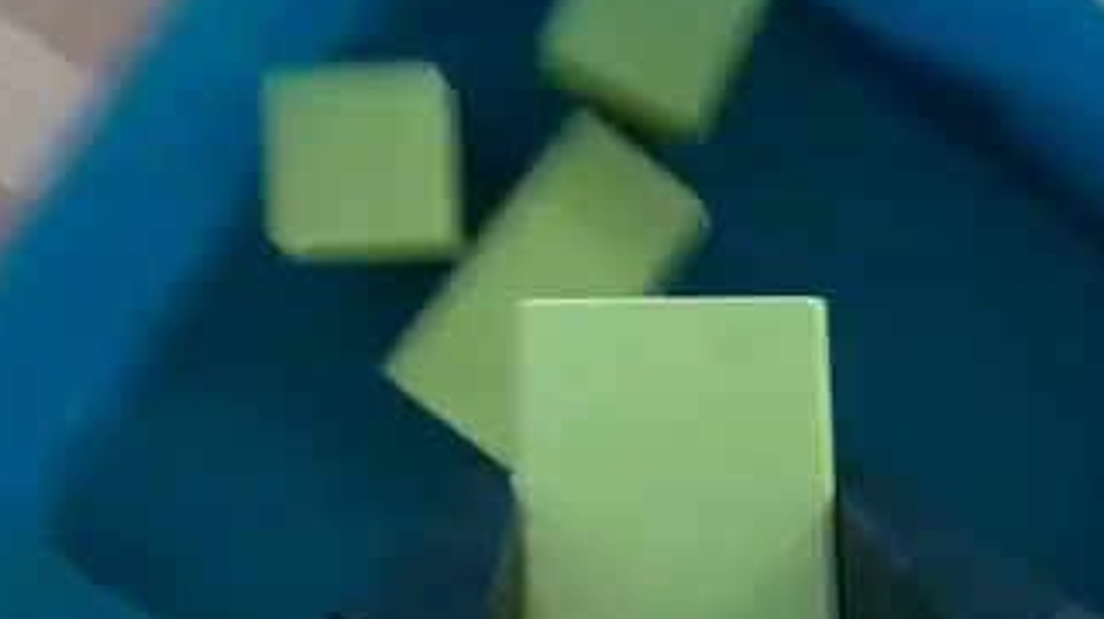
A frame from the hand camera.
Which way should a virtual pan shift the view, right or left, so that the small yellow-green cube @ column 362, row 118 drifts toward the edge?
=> right
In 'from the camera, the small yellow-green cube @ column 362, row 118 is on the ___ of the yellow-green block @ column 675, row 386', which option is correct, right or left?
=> left
